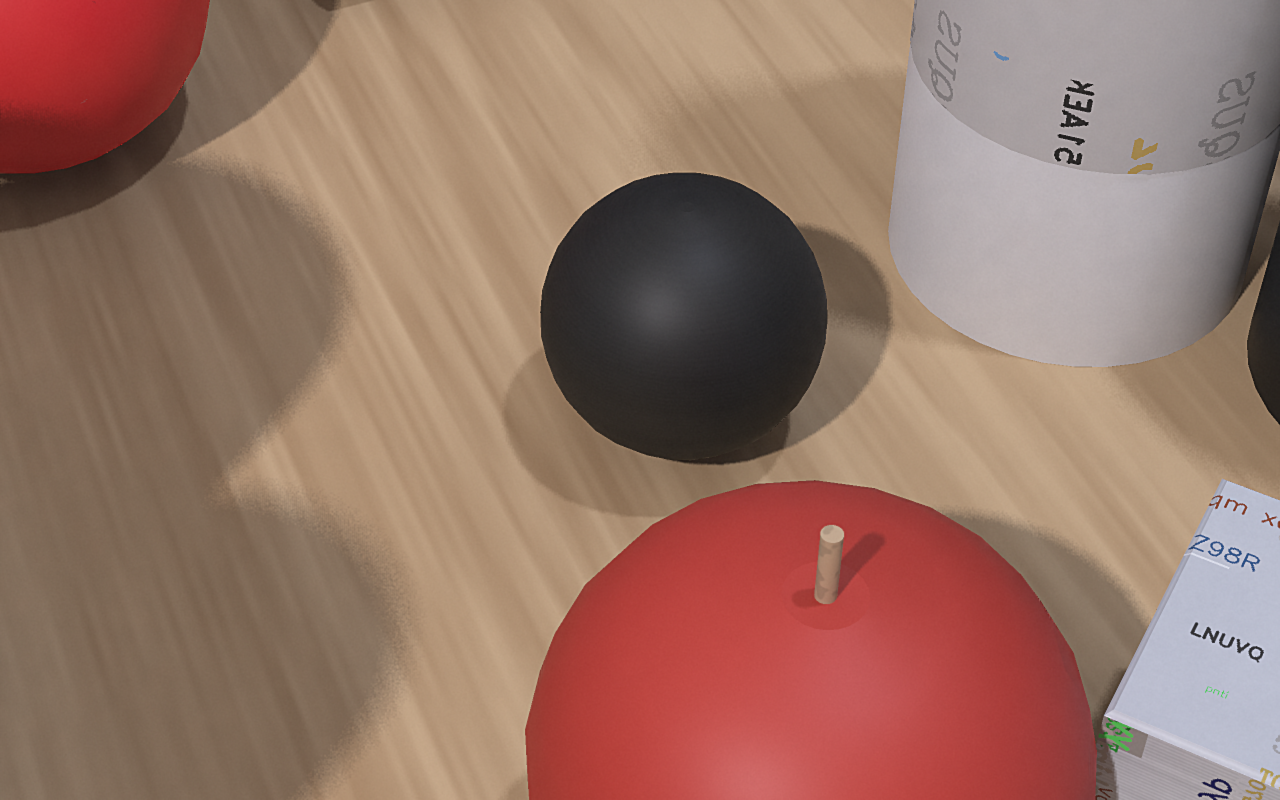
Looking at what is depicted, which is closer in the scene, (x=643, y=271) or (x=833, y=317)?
(x=643, y=271)

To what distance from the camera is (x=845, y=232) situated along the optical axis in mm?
375

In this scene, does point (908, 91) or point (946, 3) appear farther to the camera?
point (908, 91)

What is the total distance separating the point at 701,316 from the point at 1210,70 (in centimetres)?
8.0

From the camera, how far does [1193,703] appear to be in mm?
257

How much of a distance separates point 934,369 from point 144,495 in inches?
4.91

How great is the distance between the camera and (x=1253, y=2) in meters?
0.305

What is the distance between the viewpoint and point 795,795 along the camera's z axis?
229 millimetres

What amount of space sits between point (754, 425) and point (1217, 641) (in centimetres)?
8.1

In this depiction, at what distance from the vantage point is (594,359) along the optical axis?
1.028 feet

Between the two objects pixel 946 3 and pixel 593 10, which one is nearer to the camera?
pixel 946 3

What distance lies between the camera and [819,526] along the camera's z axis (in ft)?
0.815

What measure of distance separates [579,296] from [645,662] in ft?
0.284

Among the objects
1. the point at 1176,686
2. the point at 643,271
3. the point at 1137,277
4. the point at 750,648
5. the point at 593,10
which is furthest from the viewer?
the point at 593,10

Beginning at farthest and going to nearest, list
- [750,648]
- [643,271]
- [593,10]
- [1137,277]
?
1. [593,10]
2. [1137,277]
3. [643,271]
4. [750,648]

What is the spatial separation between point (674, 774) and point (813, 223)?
0.161m

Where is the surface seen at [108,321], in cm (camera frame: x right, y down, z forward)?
(-8.6, -1.3, 35.8)

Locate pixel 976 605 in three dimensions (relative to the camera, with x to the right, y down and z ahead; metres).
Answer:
(0.037, 0.023, 0.243)

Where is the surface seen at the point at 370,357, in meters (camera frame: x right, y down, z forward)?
(-0.043, -0.007, 0.353)

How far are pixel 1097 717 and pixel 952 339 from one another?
76 millimetres

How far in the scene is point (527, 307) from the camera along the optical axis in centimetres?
36.1

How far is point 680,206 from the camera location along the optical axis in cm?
31.4

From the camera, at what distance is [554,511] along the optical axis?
1.084 ft
